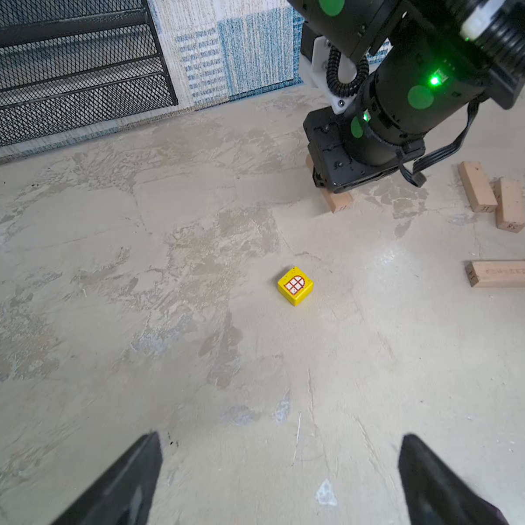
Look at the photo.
What lateral offset separates the yellow cube at (295, 287) from the gripper's fingertips? Report lengths in meters. 0.019 right
Looking down the gripper's axis, how far ahead of the tips is the yellow cube at (295, 287)? Report lengths in meters. Just the number. 0.210
